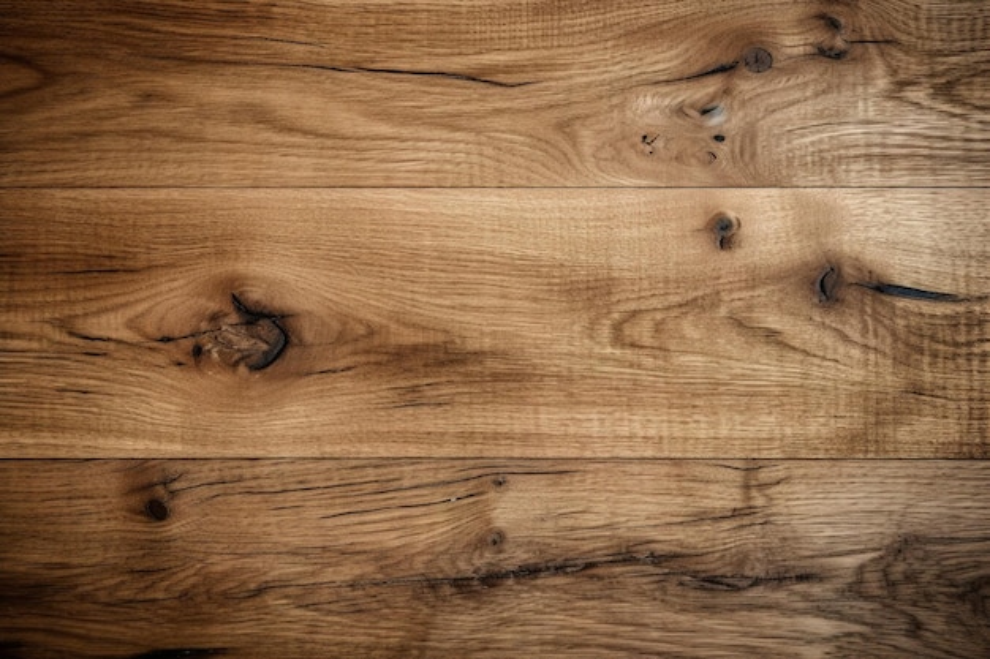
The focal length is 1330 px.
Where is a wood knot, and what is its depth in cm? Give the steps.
Position in the image: (244, 338)
Edges: (192, 348), (287, 334)
Size in the image = √((287 - 192)² + (348 - 334)²) = 96 px
Actual size ≈ 6.3 cm
Distance from the camera = focal length × actual size / size in the image = 1330 × 6.3 / 96 = 87.3 cm
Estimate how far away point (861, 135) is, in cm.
88.4
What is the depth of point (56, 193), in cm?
88.5
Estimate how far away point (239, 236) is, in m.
0.880
